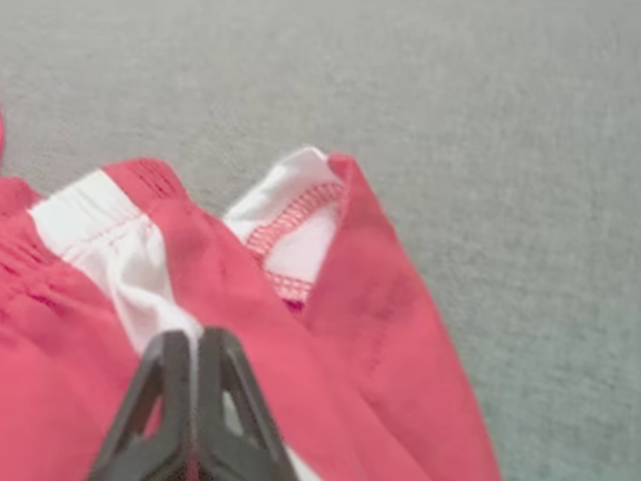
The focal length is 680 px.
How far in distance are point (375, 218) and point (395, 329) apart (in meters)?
0.029

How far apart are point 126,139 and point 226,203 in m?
0.053

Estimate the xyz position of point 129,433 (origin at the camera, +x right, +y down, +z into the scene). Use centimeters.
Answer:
(-2.4, 2.4, 8.0)

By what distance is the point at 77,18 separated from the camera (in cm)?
29.9

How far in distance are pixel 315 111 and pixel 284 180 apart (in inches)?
2.62

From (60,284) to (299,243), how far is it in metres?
0.061

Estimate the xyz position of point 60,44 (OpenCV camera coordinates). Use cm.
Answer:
(-11.1, -8.5, 28.3)

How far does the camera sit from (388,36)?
0.856 ft

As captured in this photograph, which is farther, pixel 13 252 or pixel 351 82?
pixel 351 82

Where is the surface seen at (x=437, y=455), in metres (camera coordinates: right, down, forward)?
(0.021, 0.040, 0.127)

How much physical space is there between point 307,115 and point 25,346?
0.141 meters

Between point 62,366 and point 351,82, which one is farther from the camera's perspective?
point 351,82

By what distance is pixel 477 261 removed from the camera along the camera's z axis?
0.580 ft

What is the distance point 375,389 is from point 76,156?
0.140 meters

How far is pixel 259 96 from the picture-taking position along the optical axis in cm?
23.8

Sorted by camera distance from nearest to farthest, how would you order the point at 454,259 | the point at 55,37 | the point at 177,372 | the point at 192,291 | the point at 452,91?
the point at 177,372
the point at 192,291
the point at 454,259
the point at 452,91
the point at 55,37

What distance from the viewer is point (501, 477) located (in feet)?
0.451

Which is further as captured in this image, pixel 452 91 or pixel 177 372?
pixel 452 91

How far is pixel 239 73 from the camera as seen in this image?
251 millimetres

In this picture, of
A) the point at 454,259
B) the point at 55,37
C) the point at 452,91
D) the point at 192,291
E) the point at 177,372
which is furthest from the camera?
the point at 55,37

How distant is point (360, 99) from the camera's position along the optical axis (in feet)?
0.760

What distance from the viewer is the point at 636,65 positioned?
0.773ft

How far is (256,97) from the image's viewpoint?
0.238 metres
